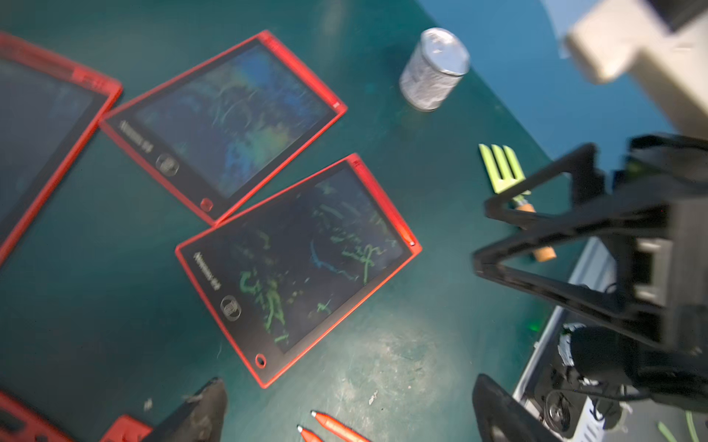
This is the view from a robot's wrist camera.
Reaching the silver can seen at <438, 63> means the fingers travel 11.4cm to the right, 13.4cm up and 31.5cm forward.
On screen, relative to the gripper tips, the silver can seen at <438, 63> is higher.
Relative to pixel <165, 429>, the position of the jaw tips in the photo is higher.
